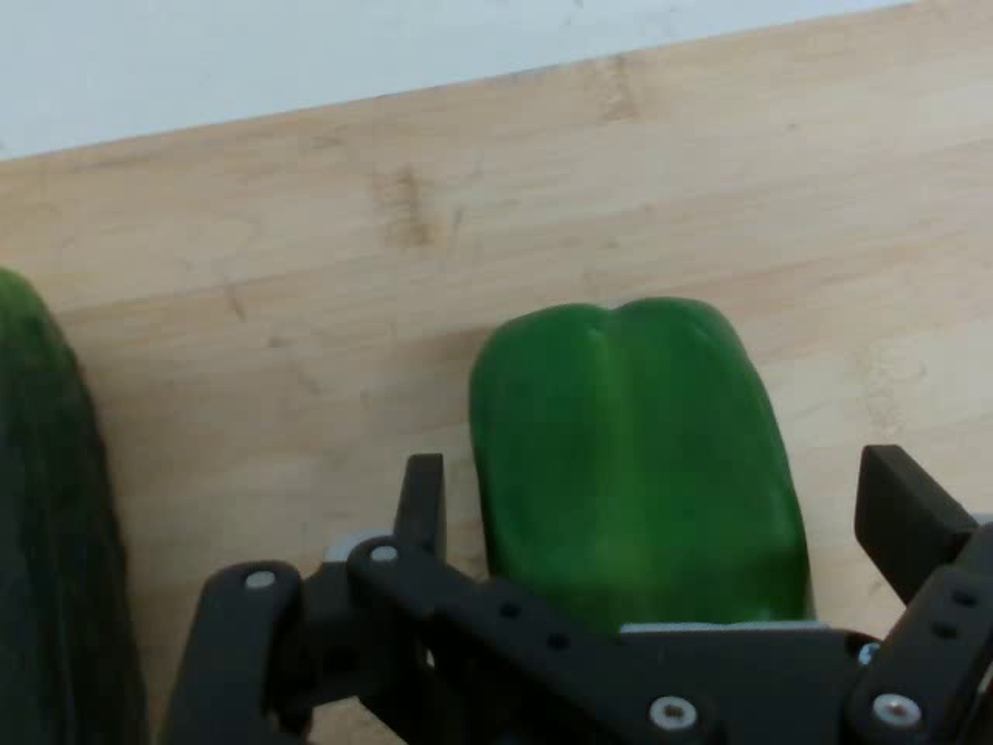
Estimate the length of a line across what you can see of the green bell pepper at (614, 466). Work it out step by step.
Real span: about 5.6 cm
Edge pixels: (477, 477), (784, 454)
Apparent span = sqrt((784 - 477)^2 + (477 - 454)^2) = 308 px
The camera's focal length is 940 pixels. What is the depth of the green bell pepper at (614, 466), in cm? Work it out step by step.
Depth = focal length * real span / apparent span = 940 * 5.6 / 308 = 17.1 cm
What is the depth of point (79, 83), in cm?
25.6
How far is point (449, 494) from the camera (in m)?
0.224
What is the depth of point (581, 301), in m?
0.236
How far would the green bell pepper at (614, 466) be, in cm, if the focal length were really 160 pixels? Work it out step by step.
Depth = focal length * real span / apparent span = 160 * 5.6 / 308 = 2.9 cm
